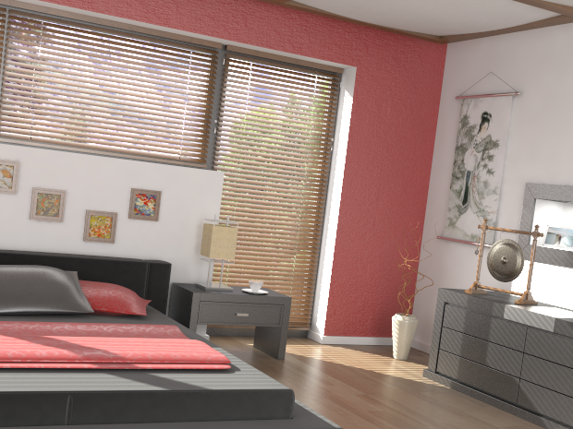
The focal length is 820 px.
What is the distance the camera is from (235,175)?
597 cm

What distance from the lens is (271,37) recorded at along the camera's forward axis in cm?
582

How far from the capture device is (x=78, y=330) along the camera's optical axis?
3.92 m

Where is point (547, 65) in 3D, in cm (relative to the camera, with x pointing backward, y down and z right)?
(-550, -99, 175)

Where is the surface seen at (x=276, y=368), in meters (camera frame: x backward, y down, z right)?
(-5.15, 0.98, -0.06)

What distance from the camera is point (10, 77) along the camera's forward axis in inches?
208

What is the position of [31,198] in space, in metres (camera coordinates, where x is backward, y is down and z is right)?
(-5.07, -0.10, -1.56)

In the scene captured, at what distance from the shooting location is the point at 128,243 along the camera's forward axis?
5367 millimetres

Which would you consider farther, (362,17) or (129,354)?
(362,17)

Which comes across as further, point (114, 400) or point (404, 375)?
point (404, 375)

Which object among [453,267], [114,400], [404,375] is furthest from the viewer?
[453,267]

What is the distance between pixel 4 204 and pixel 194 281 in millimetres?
1340

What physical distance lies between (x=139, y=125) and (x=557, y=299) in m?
3.01

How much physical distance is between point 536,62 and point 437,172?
1.22 metres

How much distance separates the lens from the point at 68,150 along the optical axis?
545 cm

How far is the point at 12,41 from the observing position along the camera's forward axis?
17.1 feet

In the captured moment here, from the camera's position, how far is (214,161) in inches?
232

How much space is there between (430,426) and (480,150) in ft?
8.14

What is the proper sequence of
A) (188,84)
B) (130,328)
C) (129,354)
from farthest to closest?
(188,84), (130,328), (129,354)

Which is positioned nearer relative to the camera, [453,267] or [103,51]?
[103,51]

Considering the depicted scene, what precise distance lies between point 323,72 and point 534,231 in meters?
2.12

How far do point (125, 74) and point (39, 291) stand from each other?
187 cm

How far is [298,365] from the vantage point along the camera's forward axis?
5310 millimetres
